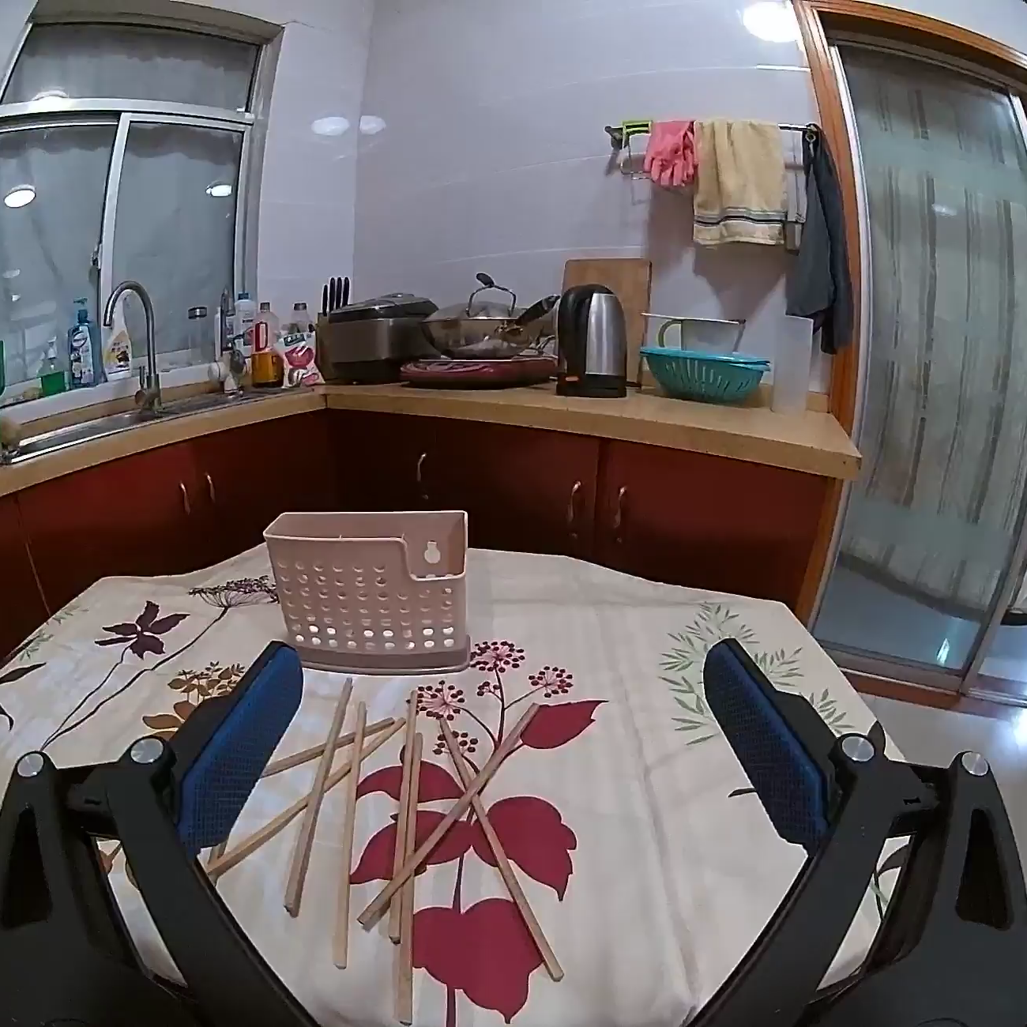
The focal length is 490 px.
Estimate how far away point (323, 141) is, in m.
1.417
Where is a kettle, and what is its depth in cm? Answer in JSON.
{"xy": [589, 311], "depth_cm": 88.9}
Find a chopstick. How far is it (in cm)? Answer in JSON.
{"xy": [462, 768], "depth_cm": 34.3}
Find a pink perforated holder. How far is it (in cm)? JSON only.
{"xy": [370, 590], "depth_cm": 42.1}
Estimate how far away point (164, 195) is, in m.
1.120
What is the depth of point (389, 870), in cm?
25.0
